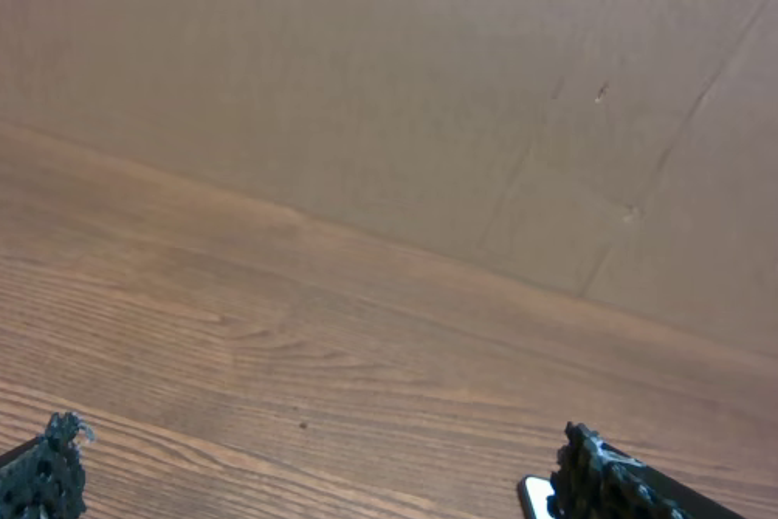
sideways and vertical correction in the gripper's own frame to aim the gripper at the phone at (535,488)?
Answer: Right by 13.9 cm, then down by 19.6 cm
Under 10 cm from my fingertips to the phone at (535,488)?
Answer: Nope
